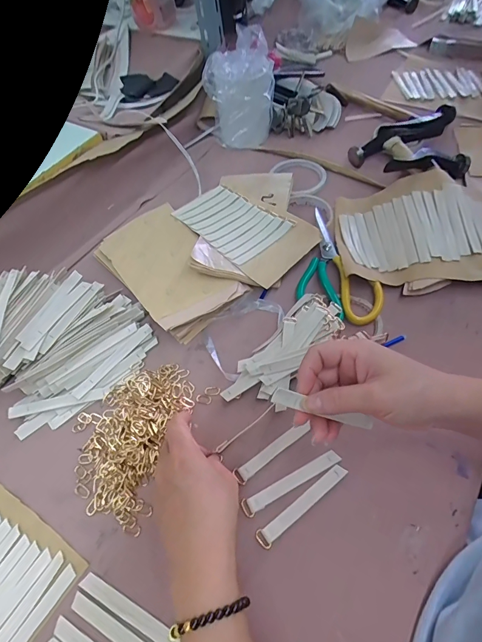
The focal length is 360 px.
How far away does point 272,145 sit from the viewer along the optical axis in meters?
0.643

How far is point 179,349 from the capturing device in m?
0.452

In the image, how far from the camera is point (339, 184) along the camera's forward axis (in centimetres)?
58.5

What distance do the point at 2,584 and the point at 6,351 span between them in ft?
0.721

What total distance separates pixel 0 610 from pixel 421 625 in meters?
0.360

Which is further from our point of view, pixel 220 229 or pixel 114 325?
pixel 220 229

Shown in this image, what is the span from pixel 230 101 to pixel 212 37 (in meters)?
0.229

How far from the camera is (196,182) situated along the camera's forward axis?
1.964 ft

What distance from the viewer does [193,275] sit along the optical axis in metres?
0.474

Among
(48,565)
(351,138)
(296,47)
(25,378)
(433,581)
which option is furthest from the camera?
(296,47)

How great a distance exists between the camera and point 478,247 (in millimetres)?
455

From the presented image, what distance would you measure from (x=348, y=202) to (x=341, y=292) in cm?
16.6

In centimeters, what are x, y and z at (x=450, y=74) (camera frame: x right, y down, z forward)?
(41.9, -49.5, 72.6)

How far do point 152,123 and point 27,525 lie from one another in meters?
0.589

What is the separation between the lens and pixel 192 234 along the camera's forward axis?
0.521m

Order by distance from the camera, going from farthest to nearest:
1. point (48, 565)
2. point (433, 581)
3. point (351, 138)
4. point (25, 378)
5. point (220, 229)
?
1. point (351, 138)
2. point (220, 229)
3. point (25, 378)
4. point (48, 565)
5. point (433, 581)

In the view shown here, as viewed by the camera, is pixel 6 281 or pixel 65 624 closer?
pixel 65 624

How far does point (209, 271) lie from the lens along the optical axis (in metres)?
0.472

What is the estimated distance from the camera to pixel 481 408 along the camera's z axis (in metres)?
0.269

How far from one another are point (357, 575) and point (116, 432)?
0.268 metres

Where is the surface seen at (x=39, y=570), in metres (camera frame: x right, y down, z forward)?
(-0.186, 0.230, 0.334)

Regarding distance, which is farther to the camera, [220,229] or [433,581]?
[220,229]

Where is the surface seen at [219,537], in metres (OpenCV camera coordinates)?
(-0.016, 0.158, 0.264)
